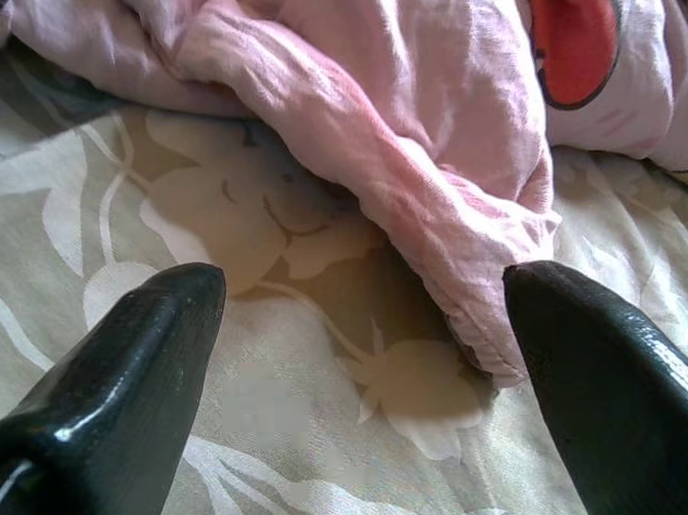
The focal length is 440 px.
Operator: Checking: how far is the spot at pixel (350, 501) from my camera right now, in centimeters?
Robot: 12.2
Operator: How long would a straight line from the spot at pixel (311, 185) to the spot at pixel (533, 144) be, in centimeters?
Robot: 7.8
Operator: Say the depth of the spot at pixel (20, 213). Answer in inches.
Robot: 4.7
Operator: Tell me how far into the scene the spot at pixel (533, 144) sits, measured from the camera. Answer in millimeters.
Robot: 148
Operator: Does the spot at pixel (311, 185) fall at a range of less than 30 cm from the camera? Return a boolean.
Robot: True
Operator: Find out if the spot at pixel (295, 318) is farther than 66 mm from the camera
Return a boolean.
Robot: True
